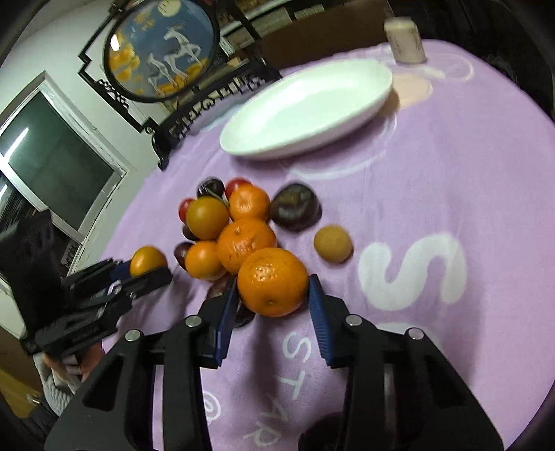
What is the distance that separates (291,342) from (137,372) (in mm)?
94

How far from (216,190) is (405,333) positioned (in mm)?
190

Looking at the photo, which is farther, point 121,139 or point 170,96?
point 121,139

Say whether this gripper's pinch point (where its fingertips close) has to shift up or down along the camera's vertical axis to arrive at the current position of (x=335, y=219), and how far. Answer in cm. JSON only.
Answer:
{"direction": "up", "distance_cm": 4.2}

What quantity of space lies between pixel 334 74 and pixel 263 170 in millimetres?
225

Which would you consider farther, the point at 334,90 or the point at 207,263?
the point at 334,90

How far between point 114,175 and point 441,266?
5.292 ft

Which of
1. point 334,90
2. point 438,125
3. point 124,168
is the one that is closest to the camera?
point 438,125

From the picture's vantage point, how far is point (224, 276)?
0.162 m

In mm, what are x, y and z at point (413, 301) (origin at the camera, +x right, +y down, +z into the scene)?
(77, 42, 95)

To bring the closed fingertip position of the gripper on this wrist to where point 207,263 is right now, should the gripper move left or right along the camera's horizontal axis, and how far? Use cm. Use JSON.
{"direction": "left", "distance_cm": 5.4}

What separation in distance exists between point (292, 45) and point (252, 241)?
3.792 ft

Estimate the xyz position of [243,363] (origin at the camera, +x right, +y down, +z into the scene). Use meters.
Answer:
(-0.021, 0.094, 0.125)

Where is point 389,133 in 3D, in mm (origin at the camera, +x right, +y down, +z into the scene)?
(113, -91, 173)

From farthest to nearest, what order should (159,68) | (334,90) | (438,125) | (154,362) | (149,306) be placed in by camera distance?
(159,68) → (334,90) → (149,306) → (438,125) → (154,362)

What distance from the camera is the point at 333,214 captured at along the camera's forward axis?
0.158 metres

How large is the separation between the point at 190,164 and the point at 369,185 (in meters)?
0.352

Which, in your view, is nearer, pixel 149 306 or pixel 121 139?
pixel 149 306

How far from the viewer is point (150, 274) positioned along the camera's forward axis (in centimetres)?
14.8

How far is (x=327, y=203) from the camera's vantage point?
166mm

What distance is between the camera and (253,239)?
14.4 centimetres

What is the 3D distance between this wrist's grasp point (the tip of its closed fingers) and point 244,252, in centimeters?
3.2

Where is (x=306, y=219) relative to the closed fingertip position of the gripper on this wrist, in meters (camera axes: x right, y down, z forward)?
(0.022, -0.042, 0.025)

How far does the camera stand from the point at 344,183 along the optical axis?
0.555ft

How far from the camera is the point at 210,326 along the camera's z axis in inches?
2.96

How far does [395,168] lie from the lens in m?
0.149

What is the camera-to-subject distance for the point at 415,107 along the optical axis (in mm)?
172
